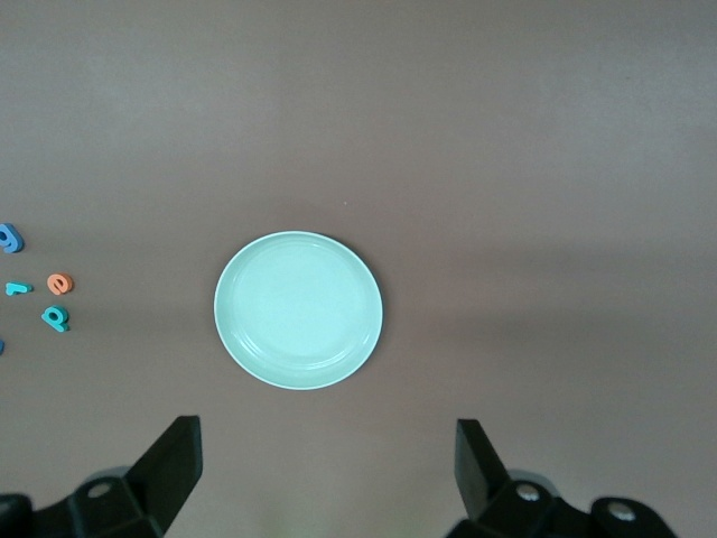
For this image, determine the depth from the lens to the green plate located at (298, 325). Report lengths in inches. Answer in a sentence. Looking through the camera, the green plate located at (298, 325) is about 21.1 in away.
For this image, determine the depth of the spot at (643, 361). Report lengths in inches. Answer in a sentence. Looking through the camera, the spot at (643, 361) is about 21.3 in away.
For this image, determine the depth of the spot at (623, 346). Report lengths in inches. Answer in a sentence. Looking through the camera, the spot at (623, 346) is about 21.1 in away.
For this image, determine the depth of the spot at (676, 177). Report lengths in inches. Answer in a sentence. Looking through the camera, the spot at (676, 177) is about 19.0 in away.
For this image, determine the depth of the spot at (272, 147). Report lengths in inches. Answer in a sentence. Looking through the camera, the spot at (272, 147) is about 19.2 in away.
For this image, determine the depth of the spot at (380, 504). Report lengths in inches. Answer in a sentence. Looking through the camera, the spot at (380, 504) is about 23.9 in away.
